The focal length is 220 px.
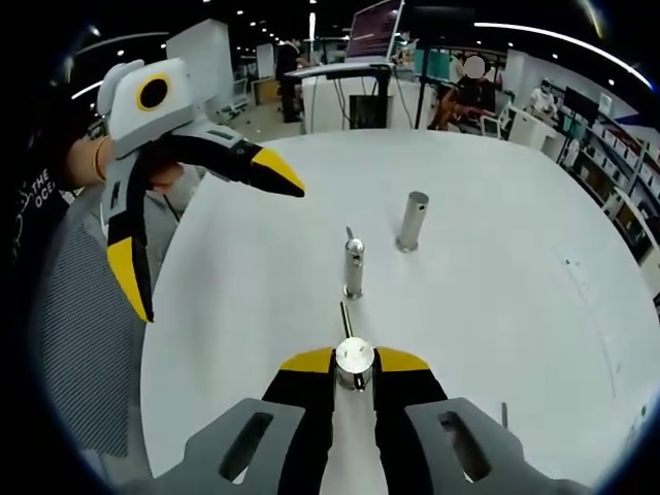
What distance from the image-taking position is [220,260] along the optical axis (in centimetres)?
22.4

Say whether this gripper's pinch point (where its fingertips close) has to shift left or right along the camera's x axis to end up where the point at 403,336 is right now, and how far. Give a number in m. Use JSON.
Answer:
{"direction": "right", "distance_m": 0.046}

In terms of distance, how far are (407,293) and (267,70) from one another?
16.853ft

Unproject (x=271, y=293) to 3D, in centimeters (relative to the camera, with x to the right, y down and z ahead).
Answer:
(-6.8, 4.0, 19.7)

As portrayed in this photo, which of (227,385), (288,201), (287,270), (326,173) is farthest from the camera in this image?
(326,173)

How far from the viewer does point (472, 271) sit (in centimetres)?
20.8

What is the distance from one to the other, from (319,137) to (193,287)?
1.353ft

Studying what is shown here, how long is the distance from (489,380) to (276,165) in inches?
9.72

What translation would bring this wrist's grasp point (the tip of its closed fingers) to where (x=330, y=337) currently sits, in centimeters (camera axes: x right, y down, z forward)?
(-1.5, 0.9, 4.5)

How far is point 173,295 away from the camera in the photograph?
0.628ft

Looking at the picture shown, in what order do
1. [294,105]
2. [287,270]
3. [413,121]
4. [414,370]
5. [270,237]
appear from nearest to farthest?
[414,370], [287,270], [270,237], [413,121], [294,105]

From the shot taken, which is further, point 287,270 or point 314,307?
point 287,270

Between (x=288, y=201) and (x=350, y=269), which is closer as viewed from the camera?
(x=350, y=269)

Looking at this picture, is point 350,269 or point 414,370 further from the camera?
point 350,269

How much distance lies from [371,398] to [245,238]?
217 mm

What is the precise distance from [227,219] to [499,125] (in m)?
2.601

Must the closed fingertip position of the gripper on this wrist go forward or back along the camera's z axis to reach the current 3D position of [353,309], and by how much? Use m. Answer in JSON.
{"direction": "forward", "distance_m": 0.061}

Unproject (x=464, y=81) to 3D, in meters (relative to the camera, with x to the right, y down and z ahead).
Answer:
(1.189, -1.675, 1.411)

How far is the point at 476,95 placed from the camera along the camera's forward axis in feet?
4.723

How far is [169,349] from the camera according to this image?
0.150m

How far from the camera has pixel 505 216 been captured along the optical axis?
0.891ft

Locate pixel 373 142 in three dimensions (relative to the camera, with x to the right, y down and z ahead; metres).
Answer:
(0.064, -0.233, 0.425)

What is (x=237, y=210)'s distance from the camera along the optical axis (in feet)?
0.927

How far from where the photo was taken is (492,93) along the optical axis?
1347mm

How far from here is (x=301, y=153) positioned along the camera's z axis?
398 mm

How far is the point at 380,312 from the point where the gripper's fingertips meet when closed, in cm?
6.5

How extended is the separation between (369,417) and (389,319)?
85mm
